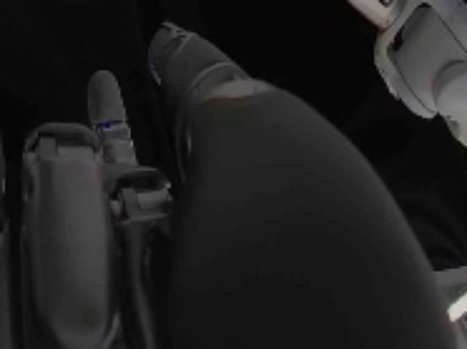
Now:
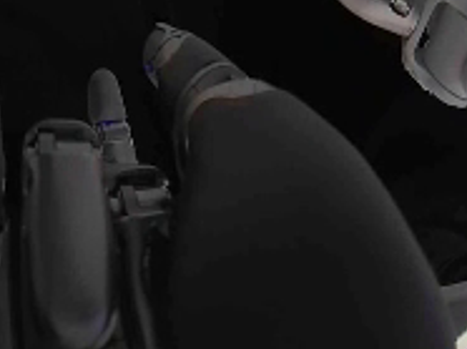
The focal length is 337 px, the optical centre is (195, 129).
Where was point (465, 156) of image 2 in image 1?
[443, 149]
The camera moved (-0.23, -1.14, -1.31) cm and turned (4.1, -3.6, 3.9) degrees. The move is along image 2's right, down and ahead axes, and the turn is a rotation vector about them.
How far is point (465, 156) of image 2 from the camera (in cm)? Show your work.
In image 1: (443, 149)
Lens distortion: too large to triangulate
Estimated depth ≈ 94.9 cm
